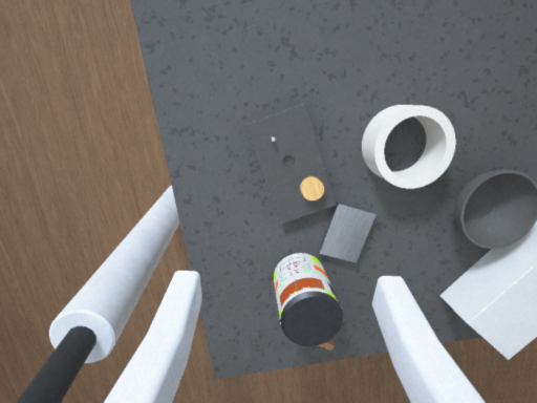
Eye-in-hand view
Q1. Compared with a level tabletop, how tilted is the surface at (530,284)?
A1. 0 deg

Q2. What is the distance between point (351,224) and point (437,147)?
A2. 144 millimetres

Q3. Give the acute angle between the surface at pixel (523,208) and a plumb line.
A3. 22 deg

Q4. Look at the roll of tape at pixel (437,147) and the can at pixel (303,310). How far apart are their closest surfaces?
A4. 142 millimetres

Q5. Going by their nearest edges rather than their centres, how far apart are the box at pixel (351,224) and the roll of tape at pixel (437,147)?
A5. 48 millimetres

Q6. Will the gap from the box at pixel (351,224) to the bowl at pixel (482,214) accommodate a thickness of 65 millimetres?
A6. yes

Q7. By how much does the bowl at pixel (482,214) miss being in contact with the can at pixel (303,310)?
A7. 184 millimetres

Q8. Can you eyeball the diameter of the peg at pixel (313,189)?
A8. 28 millimetres

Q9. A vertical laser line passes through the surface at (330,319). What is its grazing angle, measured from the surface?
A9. 90 deg

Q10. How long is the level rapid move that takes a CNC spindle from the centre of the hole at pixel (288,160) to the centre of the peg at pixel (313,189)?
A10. 46 millimetres

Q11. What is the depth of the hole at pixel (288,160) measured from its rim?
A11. 5 millimetres

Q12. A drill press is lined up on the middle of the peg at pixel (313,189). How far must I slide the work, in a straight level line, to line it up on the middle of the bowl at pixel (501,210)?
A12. 242 millimetres

